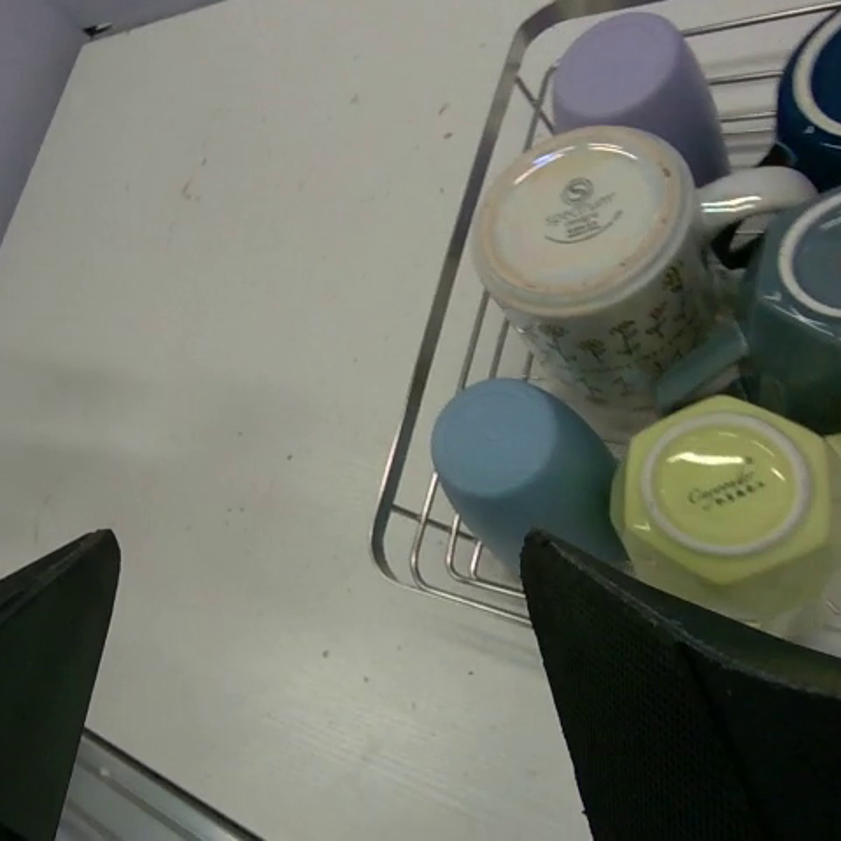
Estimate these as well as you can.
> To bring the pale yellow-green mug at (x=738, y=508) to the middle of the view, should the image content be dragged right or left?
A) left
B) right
A
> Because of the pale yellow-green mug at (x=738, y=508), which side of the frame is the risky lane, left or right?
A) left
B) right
B
